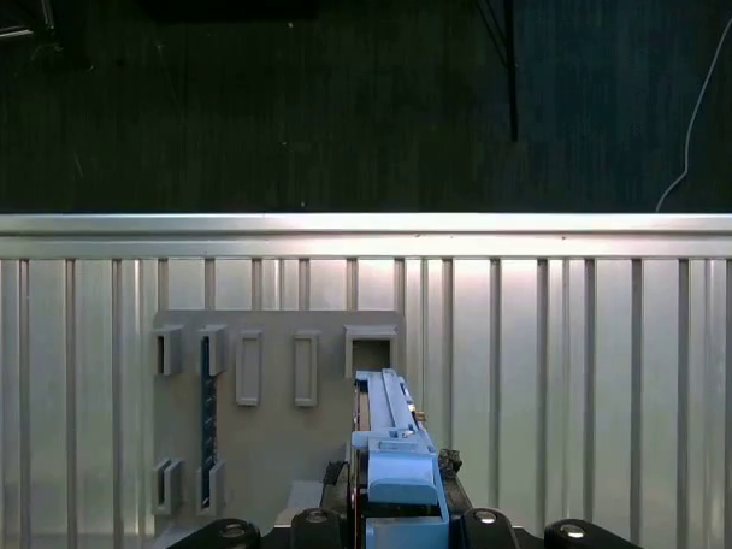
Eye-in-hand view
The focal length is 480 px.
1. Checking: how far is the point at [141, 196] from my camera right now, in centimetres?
Roughly 121.6 centimetres.
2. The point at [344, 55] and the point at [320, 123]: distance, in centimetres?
Roughly 18.3 centimetres.
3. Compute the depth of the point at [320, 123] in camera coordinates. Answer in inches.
Roughly 47.9 inches.
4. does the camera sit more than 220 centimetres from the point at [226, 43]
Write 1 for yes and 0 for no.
0
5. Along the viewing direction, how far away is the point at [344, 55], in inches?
Roughly 47.9 inches.
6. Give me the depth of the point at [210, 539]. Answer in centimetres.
Roughly 9.7 centimetres.
